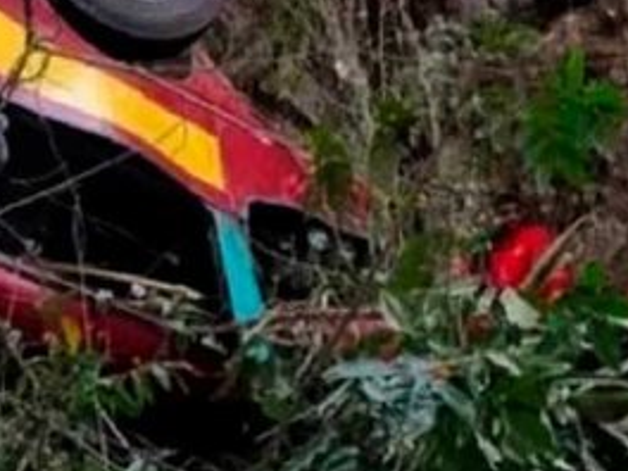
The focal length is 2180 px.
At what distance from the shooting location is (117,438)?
5212mm

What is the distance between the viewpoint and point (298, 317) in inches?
217

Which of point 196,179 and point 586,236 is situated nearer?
point 196,179

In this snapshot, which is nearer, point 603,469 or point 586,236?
point 603,469

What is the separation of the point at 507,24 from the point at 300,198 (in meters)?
2.20

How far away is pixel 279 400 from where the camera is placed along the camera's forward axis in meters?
5.34

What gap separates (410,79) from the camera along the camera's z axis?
804 cm

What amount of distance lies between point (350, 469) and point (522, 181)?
2671mm

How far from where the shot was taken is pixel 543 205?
24.7ft

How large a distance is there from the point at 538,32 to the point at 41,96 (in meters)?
3.06

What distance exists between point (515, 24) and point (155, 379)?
340cm

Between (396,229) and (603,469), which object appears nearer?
(603,469)

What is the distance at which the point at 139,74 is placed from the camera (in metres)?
6.17

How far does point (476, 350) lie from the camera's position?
486 centimetres

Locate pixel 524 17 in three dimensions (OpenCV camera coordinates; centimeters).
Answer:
(83, -86, 858)

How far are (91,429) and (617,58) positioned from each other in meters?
3.66

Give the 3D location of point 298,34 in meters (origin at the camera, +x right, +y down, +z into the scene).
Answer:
(-0.06, -0.78, 8.46)

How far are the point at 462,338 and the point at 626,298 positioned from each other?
611 mm

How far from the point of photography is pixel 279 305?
5829mm

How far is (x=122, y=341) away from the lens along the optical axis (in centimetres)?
561

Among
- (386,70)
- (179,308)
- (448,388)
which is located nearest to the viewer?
(448,388)

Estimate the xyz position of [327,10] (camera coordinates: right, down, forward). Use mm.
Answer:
(49, -866, 8414)

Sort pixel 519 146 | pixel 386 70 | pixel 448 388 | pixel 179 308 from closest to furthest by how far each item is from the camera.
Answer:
pixel 448 388 → pixel 179 308 → pixel 519 146 → pixel 386 70
